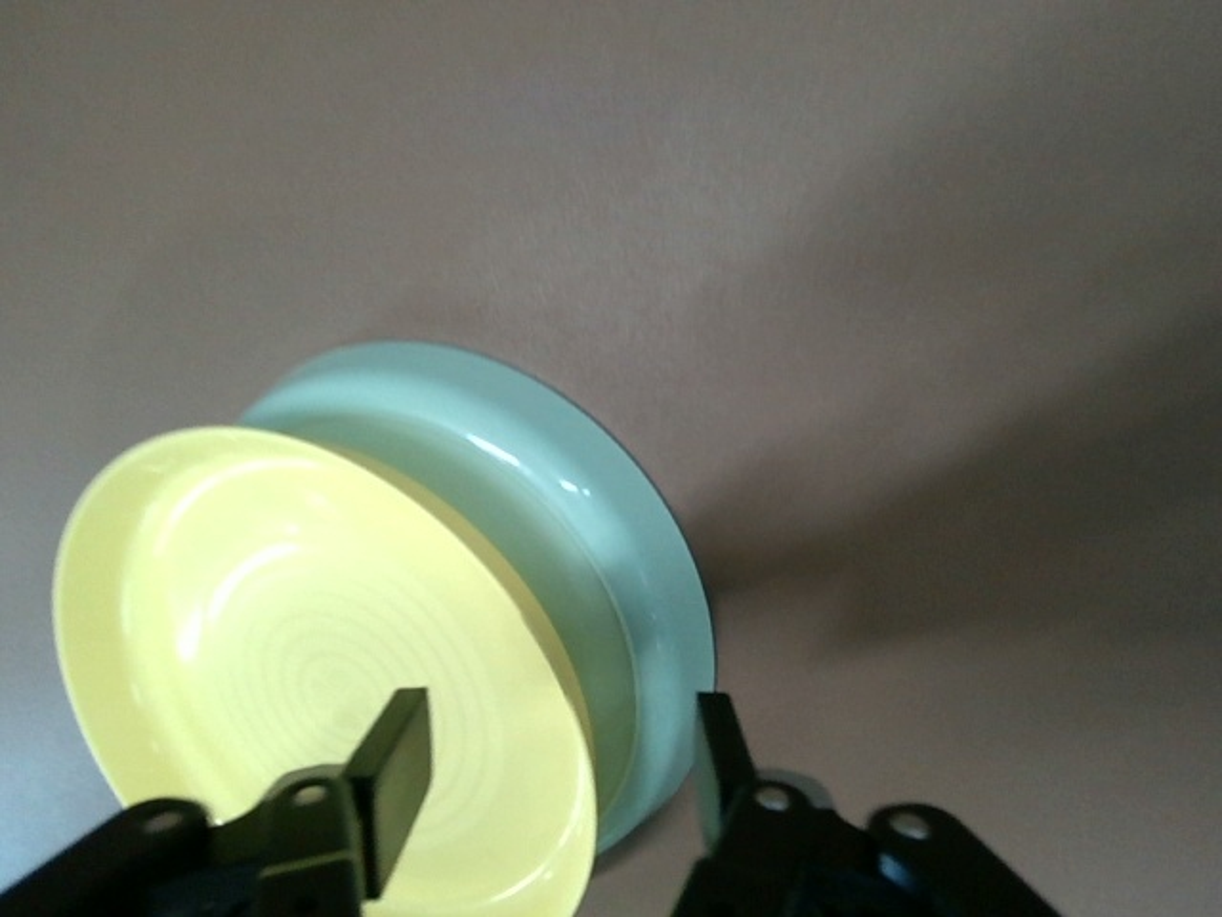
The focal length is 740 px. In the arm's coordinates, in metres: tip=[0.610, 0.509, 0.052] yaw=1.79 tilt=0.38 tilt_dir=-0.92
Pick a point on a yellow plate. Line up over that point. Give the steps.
Yellow plate: at (252, 587)
Going straight down, the gripper lands at: (583, 706)
Offset right in the picture ~ -0.120 m
Offset up in the picture ~ 0.002 m
Picture right, in the arm's axes = (cos(yaw), sin(yaw)) = (cos(1.79), sin(1.79)) = (-0.217, 0.976)
Picture up, in the arm's axes = (-sin(yaw), cos(yaw)) = (-0.976, -0.217)
Move = offset right * picture right + offset up * picture up = -0.120 * (-0.217, 0.976) + 0.002 * (-0.976, -0.217) = (0.024, -0.118) m
Goal = tip + move = (0.610, 0.509) + (0.024, -0.118) = (0.634, 0.391) m
Distance to move = sqrt(0.024**2 + (-0.118)**2) = 0.120 m
Lined up to begin with (within 0.02 m)? 0.120 >= 0.02, so no
